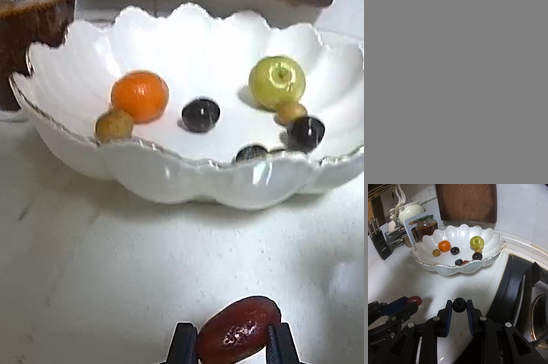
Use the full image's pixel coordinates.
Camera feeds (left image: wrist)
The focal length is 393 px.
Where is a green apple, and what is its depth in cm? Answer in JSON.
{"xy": [278, 76], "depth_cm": 29.7}
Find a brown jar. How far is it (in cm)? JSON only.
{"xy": [19, 23], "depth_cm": 25.1}
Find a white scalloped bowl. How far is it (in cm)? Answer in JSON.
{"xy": [211, 177], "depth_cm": 18.0}
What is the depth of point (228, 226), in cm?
23.4
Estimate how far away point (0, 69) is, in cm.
27.7
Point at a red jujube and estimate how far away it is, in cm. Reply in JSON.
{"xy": [236, 332], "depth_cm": 11.9}
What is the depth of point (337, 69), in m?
0.33
